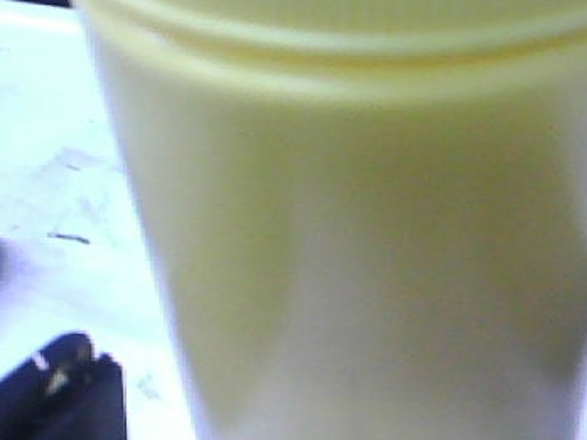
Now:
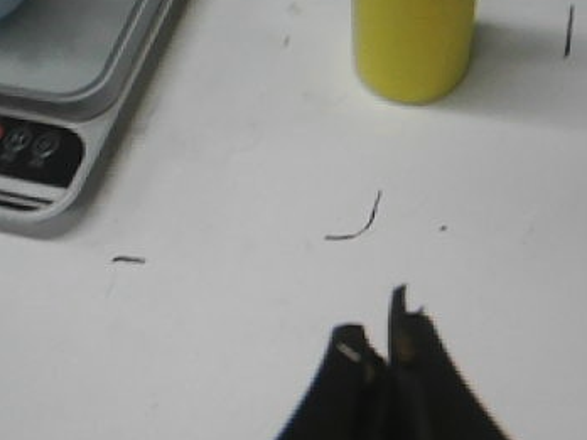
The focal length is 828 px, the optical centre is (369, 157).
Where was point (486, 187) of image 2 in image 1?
out of view
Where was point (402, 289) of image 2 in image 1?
out of view
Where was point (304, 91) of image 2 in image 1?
out of view
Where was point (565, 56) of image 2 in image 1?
out of view
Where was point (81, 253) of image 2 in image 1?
out of view
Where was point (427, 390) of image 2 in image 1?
on the gripper
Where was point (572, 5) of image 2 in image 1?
out of view
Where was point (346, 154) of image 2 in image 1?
out of view
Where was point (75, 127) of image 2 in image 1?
out of view
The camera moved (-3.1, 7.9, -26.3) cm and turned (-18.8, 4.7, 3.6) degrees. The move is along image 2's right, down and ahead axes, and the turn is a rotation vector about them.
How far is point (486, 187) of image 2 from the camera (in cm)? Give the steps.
Same point in image 1: out of view, so can't triangulate
Depth ≈ 41.2 cm
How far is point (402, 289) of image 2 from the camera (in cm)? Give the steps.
Same point in image 1: out of view, so can't triangulate
Depth ≈ 38.1 cm
